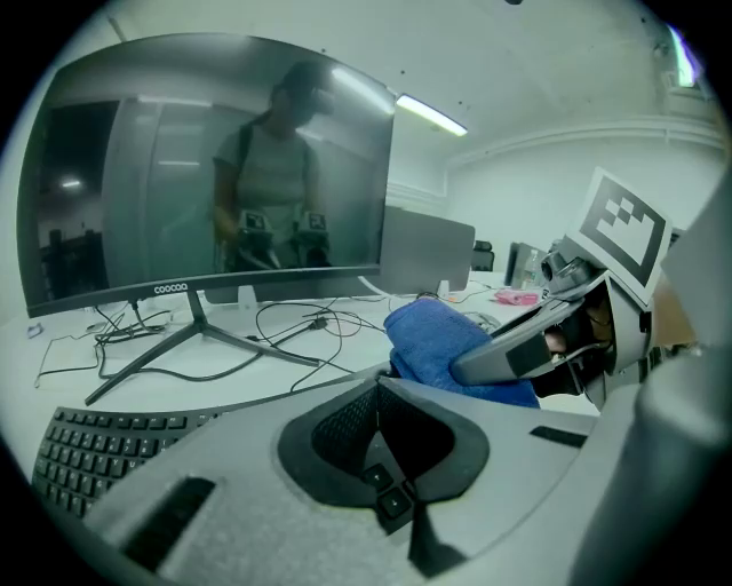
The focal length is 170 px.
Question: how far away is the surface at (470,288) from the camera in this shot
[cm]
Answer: 70.8 centimeters.

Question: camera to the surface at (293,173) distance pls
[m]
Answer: Around 0.185 meters.

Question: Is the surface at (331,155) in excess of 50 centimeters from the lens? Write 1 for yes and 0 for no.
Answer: 0

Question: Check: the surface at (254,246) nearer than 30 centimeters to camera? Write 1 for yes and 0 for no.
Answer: 1

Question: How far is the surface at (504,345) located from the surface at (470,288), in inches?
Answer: Estimated: 27.7 inches.

